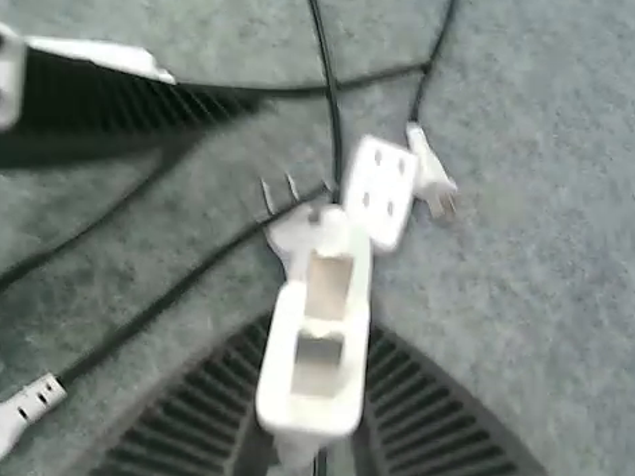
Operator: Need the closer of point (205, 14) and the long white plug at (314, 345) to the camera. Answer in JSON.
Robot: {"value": "long white plug at (314, 345)"}
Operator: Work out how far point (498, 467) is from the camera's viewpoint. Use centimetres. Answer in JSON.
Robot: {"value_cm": 8.2}
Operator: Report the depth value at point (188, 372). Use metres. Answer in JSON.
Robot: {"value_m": 0.104}
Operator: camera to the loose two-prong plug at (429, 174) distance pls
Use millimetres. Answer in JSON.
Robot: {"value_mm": 292}
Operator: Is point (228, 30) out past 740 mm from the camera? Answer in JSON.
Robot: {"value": false}
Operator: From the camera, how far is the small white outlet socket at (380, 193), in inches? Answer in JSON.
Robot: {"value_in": 10.9}
